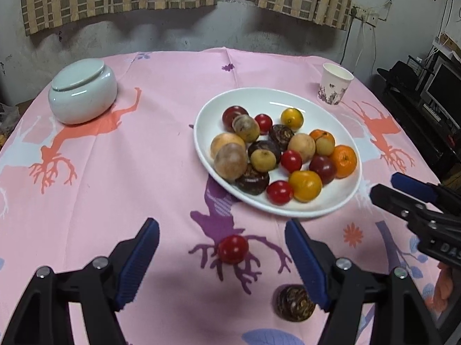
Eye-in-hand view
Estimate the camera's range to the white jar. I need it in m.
approximately 0.281 m
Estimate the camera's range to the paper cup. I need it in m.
approximately 0.360 m
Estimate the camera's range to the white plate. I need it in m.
approximately 0.368 m
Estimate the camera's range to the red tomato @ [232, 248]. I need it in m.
approximately 0.195 m
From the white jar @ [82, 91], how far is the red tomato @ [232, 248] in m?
approximately 0.320 m
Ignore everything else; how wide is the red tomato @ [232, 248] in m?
approximately 0.030 m
